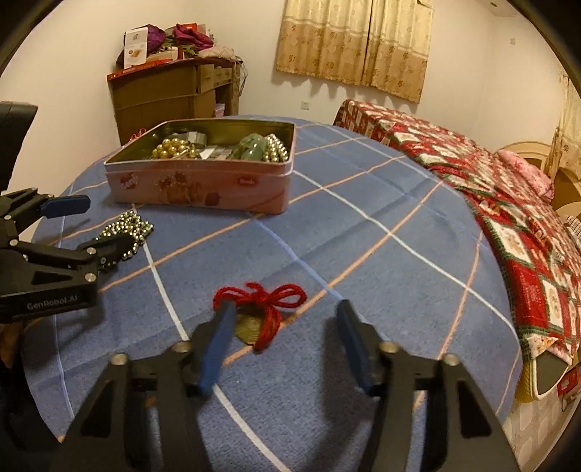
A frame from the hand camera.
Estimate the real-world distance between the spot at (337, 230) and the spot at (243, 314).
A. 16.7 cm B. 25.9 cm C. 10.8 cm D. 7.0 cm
C. 10.8 cm

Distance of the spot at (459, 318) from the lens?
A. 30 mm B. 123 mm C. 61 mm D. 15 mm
B. 123 mm

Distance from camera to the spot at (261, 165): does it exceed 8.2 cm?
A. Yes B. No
A. Yes

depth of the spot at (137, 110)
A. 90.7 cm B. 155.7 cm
A. 90.7 cm

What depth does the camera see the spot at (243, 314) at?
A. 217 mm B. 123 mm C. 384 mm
B. 123 mm

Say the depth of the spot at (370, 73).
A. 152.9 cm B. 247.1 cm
A. 152.9 cm

